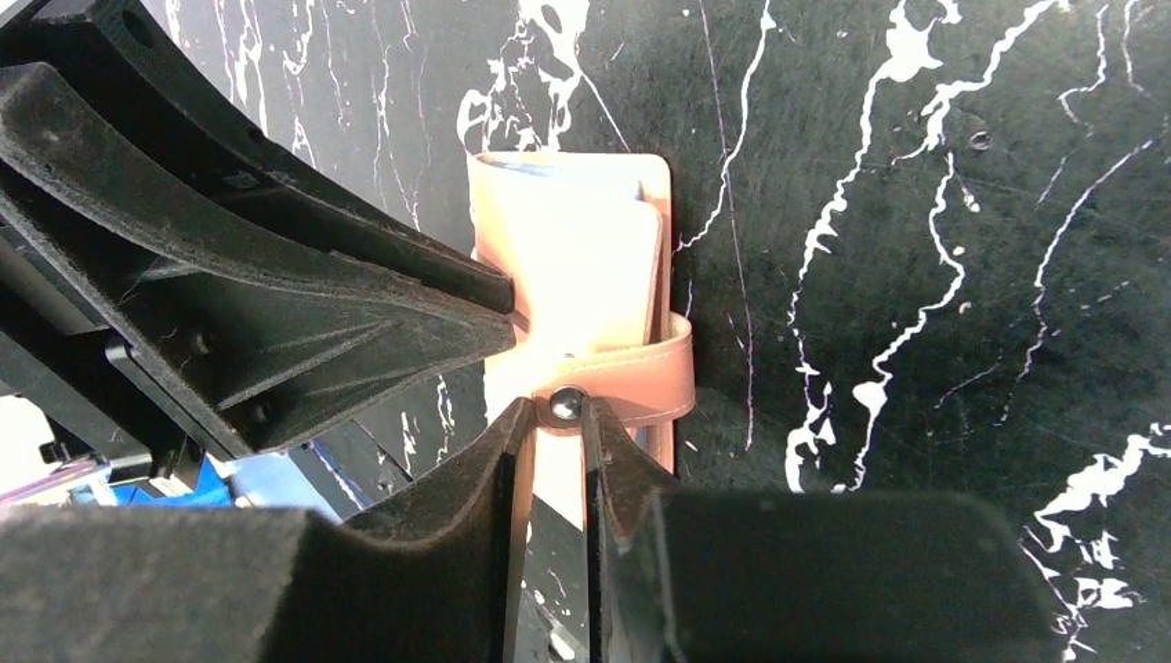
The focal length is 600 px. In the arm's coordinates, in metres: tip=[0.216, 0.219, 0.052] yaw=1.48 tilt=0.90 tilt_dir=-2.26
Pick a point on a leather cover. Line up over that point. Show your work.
Leather cover: at (571, 210)
Spot straight below the gripper: (556, 407)
Gap right in the image ≈ -0.017 m (as if seen from straight overhead; perspective puts the point's pixel right of the landing spot)
Gap up in the image ≈ 0.044 m
Image right, in the arm's axes = (cos(yaw), sin(yaw)) = (cos(1.48), sin(1.48)) = (0.091, 0.996)
Image up, in the arm's axes = (-sin(yaw), cos(yaw)) = (-0.996, 0.091)
Move = gap right · image right + gap up · image up = -0.017 · (0.091, 0.996) + 0.044 · (-0.996, 0.091) = (-0.045, -0.013) m
Target = tip + move = (0.216, 0.219) + (-0.045, -0.013) = (0.171, 0.206) m
Length of the move = √((-0.045)² + (-0.013)²) = 0.047 m
Lined up before the move (within 0.02 m)? 0.047 ≥ 0.02, so no
